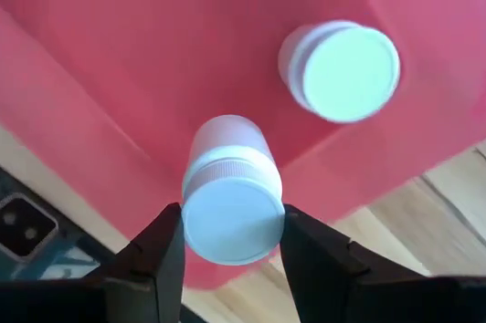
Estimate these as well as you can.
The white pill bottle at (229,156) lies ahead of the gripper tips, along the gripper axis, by 0.7 cm.
